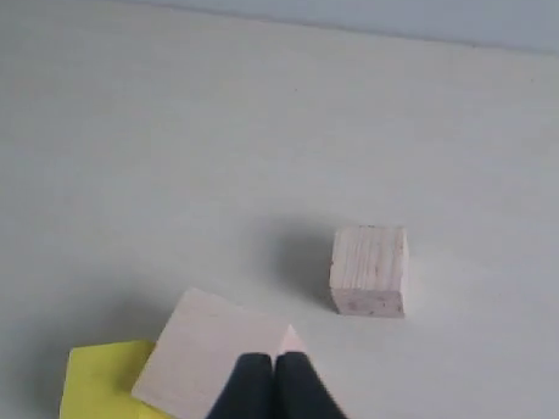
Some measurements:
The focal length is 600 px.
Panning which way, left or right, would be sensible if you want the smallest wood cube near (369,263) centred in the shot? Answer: Right.
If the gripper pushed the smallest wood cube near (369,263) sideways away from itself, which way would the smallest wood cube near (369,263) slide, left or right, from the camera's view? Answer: Right.
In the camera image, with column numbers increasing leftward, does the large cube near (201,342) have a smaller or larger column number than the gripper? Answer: Larger.
